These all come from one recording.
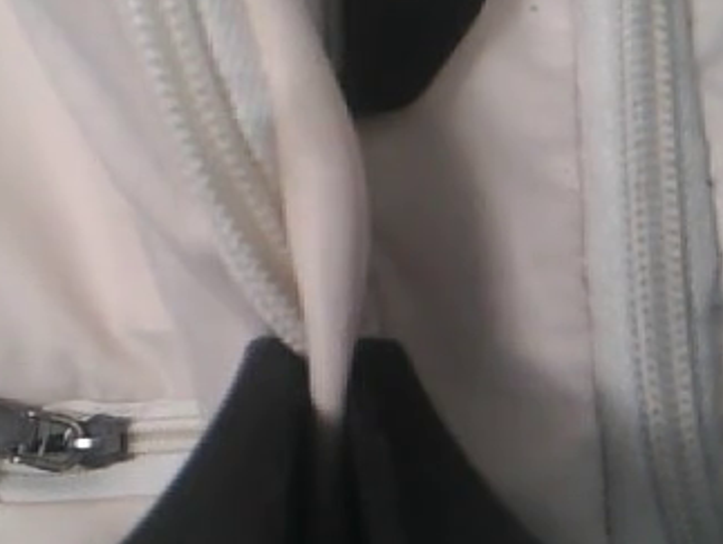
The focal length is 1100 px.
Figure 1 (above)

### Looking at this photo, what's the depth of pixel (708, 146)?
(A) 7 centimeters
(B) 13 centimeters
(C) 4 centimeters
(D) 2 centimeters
(B)

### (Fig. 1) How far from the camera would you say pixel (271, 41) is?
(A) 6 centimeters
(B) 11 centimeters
(B)

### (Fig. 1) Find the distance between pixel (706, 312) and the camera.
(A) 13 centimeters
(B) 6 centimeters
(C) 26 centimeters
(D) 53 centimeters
(A)

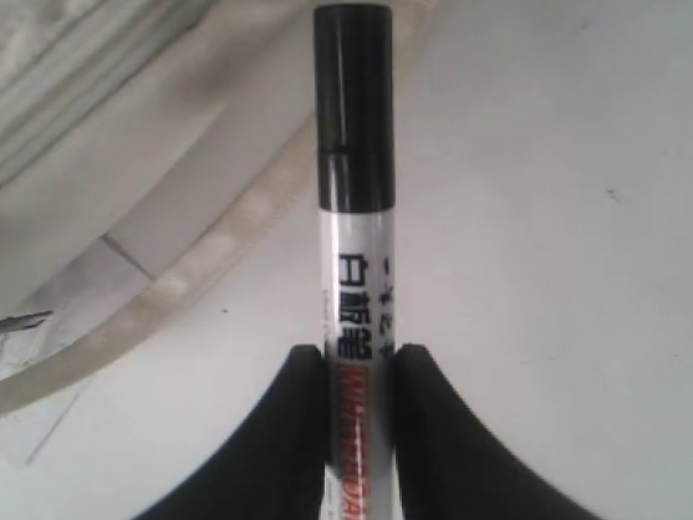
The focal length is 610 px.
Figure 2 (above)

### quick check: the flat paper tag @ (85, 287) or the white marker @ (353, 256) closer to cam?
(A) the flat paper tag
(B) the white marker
(B)

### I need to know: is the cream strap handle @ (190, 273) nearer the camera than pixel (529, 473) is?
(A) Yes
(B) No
(B)

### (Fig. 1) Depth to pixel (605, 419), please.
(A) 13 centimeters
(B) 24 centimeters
(A)

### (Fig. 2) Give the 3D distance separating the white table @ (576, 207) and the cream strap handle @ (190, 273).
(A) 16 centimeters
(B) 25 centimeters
(A)

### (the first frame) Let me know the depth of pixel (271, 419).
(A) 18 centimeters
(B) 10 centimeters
(B)

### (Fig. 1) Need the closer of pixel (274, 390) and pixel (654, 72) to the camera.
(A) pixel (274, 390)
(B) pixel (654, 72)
(A)

